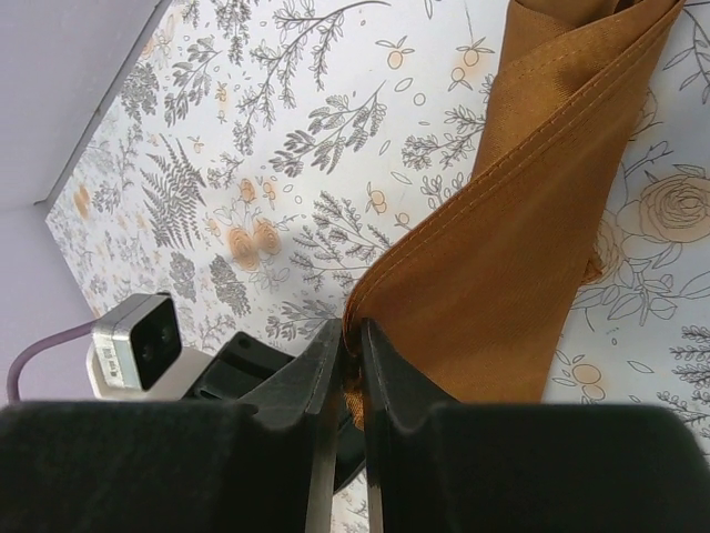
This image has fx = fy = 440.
What's the length of the vector from the surface at (83, 133) to the surface at (483, 132) (inches)? Tell me briefly.
Answer: Around 19.4 in, point to point.
closer one? the surface at (604, 97) / the surface at (628, 461)
Answer in a sentence.
Answer: The closer one is the surface at (628, 461).
please estimate depth for the surface at (356, 473)
Use inches. Answer in a sentence.
Answer: That's 9.7 in.
What distance is the surface at (199, 317) from the camera at (inches)? Tell me briefly.
Answer: About 19.2 in.
What's the spatial distance between the surface at (546, 81) and the surface at (199, 317) (inches)? Tell me briefly.
Answer: ~16.8 in
